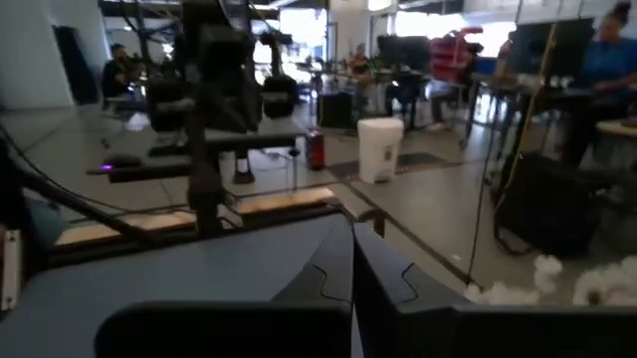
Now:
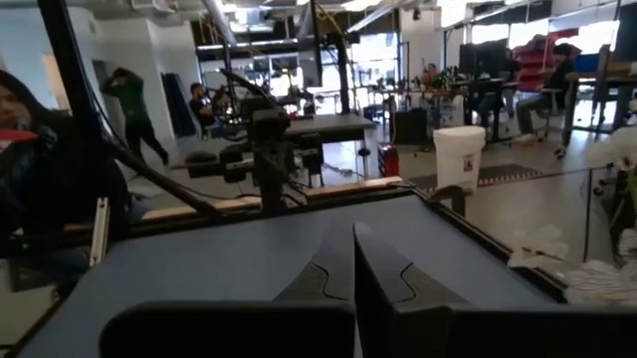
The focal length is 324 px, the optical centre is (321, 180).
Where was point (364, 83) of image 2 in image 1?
[293, 59]
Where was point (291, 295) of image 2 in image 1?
on the gripper
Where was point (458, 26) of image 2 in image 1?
[383, 15]
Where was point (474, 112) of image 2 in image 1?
[394, 100]
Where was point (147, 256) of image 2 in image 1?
[74, 293]
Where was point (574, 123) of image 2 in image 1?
[475, 117]
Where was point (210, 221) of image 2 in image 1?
[140, 245]
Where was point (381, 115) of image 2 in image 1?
[308, 94]
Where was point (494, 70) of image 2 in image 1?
[414, 63]
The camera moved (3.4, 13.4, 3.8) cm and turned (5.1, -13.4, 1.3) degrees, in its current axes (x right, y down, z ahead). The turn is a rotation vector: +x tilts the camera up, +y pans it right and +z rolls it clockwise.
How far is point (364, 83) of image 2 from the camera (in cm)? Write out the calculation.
Match in image 1: (293, 59)
Lens distortion: small
With the camera's turn undone = (293, 59) rotated by (-5.1, 13.4, -1.3) degrees = (367, 90)
Shift in y = 90 − 83 = 7 px, too small to triangulate
Depth ≈ 512.5 cm
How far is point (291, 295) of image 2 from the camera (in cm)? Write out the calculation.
Match in image 1: it moves with the camera, so can't triangulate
Depth ≈ 6.0 cm
